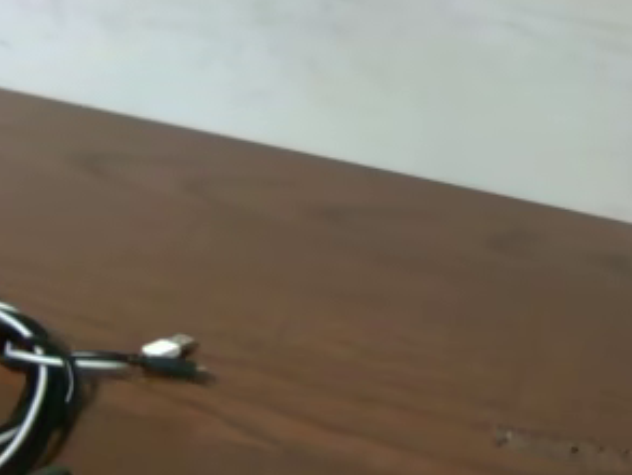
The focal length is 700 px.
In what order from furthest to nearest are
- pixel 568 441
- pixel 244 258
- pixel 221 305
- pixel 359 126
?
pixel 359 126 → pixel 244 258 → pixel 221 305 → pixel 568 441

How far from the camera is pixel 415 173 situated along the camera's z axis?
0.611 m

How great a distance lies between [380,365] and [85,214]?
0.241 metres

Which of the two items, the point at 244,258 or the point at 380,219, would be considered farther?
the point at 380,219

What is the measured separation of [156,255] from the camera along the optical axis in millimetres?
466

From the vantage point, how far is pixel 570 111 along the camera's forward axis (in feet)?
1.796

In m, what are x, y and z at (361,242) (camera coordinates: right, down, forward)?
(0.034, 0.004, 0.501)

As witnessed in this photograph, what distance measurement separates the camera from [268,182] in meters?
0.575

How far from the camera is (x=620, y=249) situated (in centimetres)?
52.5

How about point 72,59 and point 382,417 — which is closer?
point 382,417

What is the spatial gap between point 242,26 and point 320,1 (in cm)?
7.1

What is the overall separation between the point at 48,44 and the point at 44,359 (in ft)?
1.327

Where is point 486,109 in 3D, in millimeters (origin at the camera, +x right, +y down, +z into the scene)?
(140, -105, 566)

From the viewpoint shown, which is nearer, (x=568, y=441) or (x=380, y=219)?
(x=568, y=441)

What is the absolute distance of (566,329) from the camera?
1.389 ft

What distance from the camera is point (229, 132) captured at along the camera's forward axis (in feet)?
2.124

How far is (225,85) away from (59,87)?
0.527 feet

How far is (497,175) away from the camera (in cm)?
58.9

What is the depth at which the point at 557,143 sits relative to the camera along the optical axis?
0.562 m

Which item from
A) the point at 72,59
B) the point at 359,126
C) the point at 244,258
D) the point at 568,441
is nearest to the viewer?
the point at 568,441

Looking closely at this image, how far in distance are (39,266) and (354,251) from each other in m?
0.195

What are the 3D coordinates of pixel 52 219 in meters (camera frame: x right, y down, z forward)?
(-0.171, -0.011, 0.495)

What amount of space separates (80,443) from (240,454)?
70mm
